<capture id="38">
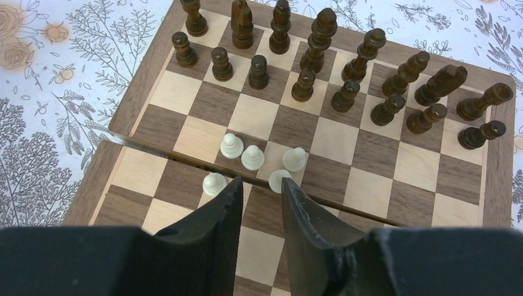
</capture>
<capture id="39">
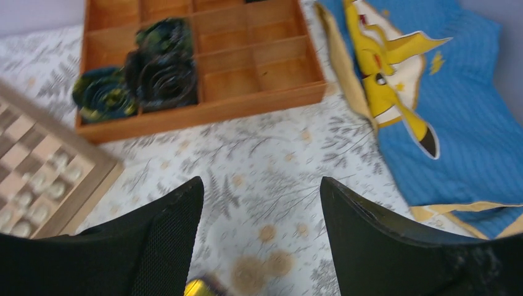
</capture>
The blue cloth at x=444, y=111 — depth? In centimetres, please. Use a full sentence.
The photo places the blue cloth at x=444, y=111 at a depth of 38.4 cm.

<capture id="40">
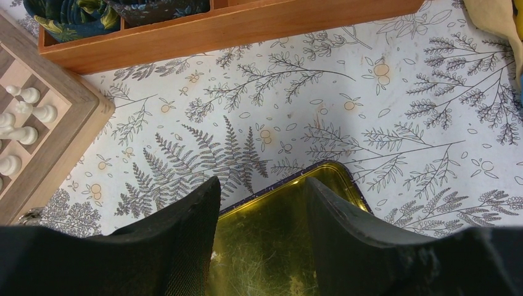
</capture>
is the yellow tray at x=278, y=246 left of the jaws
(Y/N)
N

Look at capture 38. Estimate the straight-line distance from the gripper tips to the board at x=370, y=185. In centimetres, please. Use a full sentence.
The separation between the fingertips and the board at x=370, y=185 measures 8.3 cm.

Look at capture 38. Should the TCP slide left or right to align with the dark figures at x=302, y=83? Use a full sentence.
Relative to my fingers, the dark figures at x=302, y=83 are on my right.

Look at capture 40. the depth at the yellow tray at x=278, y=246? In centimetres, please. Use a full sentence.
The camera is separated from the yellow tray at x=278, y=246 by 22.7 cm.

